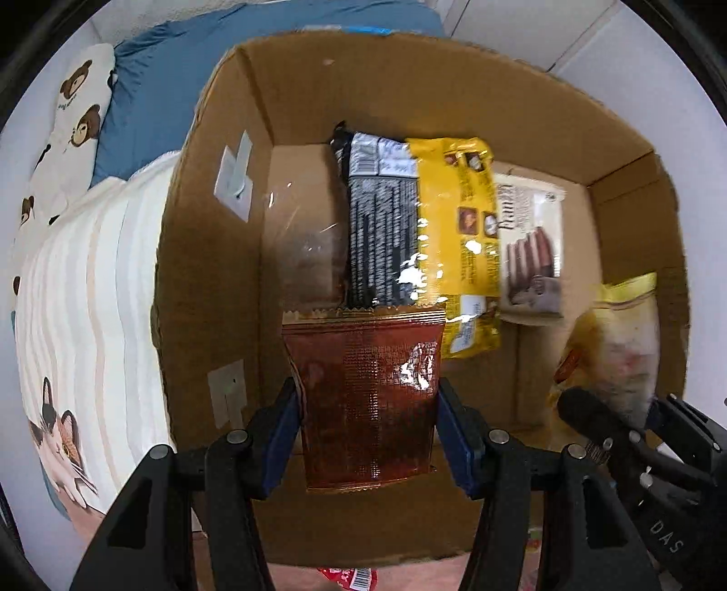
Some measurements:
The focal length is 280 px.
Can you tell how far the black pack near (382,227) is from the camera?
15 cm.
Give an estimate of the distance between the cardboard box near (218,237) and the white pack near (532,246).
20 cm.
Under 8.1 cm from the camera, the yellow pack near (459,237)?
No.
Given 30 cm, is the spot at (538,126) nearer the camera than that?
Yes.
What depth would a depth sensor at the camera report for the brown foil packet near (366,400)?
10 cm.
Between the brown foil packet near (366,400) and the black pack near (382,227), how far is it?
9 cm.
